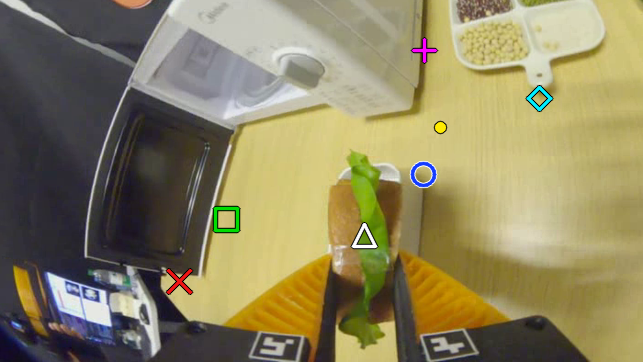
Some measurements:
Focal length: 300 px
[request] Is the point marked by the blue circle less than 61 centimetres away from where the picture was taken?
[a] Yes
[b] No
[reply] [a]
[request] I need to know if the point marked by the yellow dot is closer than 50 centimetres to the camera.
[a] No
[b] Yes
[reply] [b]
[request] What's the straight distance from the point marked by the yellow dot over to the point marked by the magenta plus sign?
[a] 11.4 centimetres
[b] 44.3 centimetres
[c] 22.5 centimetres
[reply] [a]
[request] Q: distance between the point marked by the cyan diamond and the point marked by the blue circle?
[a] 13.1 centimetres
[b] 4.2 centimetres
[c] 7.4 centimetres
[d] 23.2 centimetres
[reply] [a]
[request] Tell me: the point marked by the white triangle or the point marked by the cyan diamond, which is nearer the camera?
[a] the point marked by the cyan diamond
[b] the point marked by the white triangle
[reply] [b]
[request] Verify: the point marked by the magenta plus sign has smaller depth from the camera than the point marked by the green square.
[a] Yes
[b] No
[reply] [a]
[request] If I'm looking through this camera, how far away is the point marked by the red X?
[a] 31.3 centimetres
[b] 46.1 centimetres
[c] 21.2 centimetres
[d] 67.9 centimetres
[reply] [d]
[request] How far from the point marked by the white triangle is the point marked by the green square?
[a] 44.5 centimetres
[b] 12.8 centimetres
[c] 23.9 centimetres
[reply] [a]
